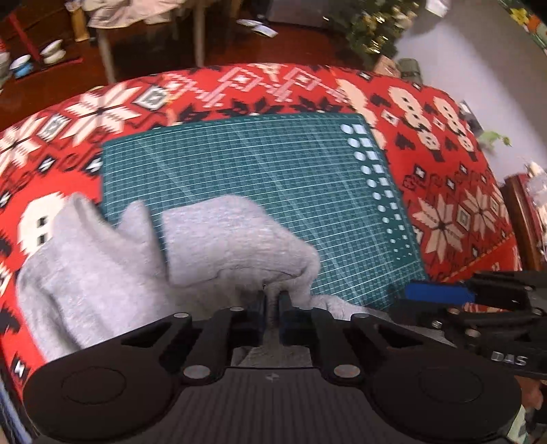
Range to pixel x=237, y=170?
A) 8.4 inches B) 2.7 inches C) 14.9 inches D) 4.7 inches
A
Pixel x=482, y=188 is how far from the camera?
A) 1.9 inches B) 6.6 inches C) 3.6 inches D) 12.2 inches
D
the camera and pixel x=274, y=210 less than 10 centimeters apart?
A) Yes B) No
B
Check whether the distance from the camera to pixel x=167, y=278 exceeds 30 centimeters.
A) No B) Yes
A
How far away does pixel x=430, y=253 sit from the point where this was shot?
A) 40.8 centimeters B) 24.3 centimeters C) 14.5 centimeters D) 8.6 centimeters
B
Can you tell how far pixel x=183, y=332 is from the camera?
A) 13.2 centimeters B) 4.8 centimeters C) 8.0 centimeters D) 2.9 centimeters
C
